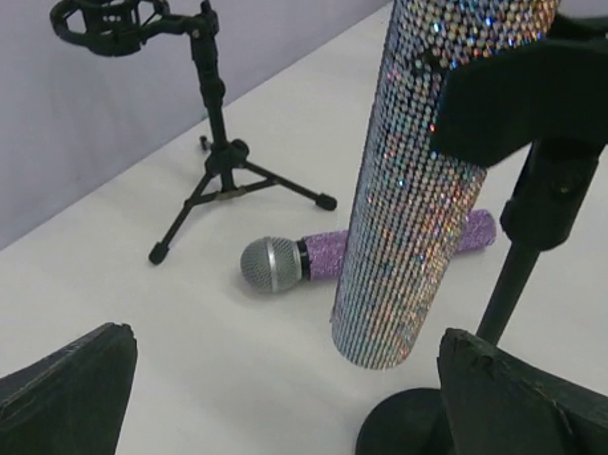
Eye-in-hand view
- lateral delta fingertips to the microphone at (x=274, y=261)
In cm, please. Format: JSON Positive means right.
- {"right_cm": -1.5}
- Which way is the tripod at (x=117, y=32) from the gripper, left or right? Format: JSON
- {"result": "left"}
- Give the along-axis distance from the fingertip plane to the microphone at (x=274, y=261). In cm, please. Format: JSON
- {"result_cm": 21.4}
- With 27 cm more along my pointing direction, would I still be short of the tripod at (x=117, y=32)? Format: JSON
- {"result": true}
